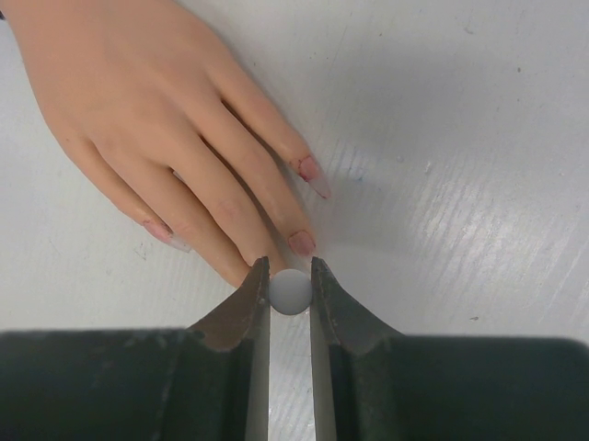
**Give me the range from the camera to the surface at column 114, row 27. (in cm) Digits only.**
13.4

**The surface at column 248, row 96 vs the small round grey-white cap @ column 291, row 291: is the first one nearer the camera? Reply YES or NO.**
NO

**Measure the small round grey-white cap @ column 291, row 291 to the surface at column 80, row 189, straight line. (in cm) Digits only.**
14.1

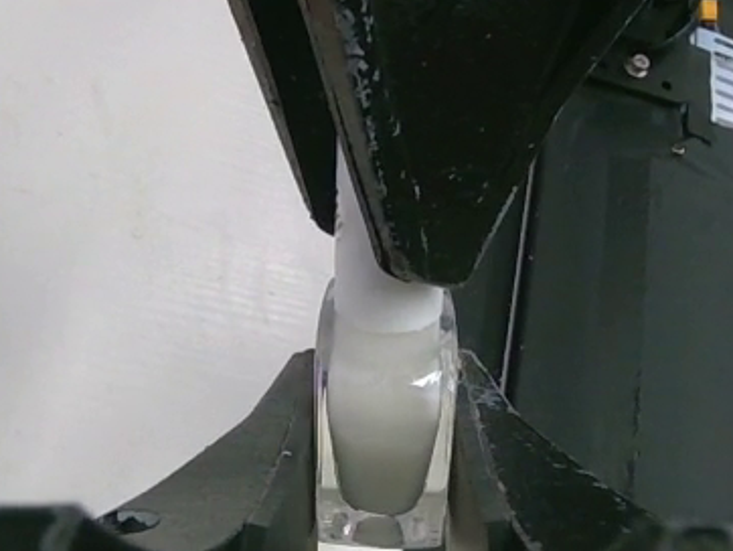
**Give me the range from the camera to the small polish bottle @ column 385, row 468. (in cm) Digits only.**
11.4

**The surface at column 713, row 515 vs the surface at column 725, row 203: is the first one nearer the camera? Reply YES or NO.**
YES

**Measure the surface at column 713, row 515 to the surface at column 412, row 278, straight line. (in cm) Digits only.**
31.6

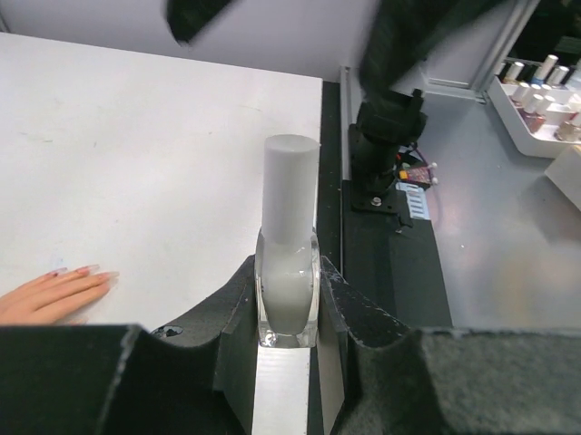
**Give me the range from the camera to the surface at column 91, row 355. (in cm) Digits only.**
3.3

**The tall white cap @ column 290, row 186 vs the surface at column 182, row 57: is the first one nearer the camera? Reply YES or NO.**
YES

**Measure the tall white cap @ column 290, row 186 to the surface at column 59, row 168, straight line. (in cm) Digits only.**
52.6

